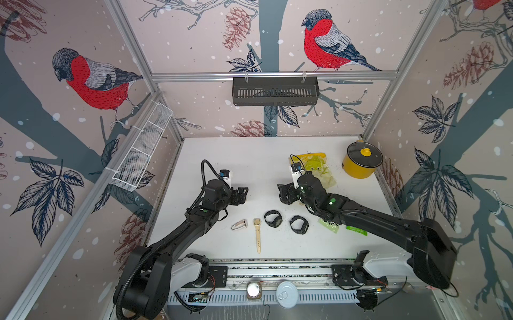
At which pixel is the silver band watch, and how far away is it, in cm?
(242, 223), 87.9 cm
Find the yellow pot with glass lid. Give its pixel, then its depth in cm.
(361, 159), 97.2 cm
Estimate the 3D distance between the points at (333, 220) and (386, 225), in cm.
14.9
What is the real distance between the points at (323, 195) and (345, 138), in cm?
73.2
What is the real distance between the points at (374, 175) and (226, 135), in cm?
90.3
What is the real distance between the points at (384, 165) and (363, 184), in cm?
18.8
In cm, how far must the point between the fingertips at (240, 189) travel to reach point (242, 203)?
10.1
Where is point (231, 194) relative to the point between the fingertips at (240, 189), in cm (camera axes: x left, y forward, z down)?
2.4, -10.1, 0.3
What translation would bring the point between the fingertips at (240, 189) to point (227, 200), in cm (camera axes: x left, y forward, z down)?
3.4, -12.6, 2.1
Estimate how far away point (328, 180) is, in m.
1.014
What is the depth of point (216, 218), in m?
0.666
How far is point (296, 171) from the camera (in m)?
0.703
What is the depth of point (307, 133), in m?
1.256
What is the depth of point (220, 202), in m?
0.719
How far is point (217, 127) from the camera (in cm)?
122.3
